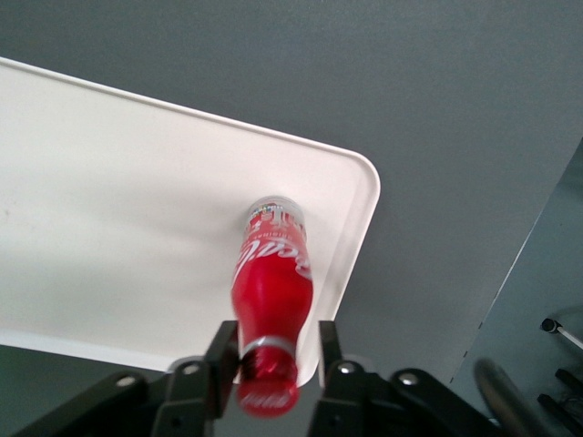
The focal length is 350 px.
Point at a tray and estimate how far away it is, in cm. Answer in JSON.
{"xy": [109, 182], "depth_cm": 29.3}
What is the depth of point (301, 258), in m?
0.210
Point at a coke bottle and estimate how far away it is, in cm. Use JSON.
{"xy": [272, 277], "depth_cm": 18.6}
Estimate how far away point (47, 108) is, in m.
0.269
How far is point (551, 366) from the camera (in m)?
1.307
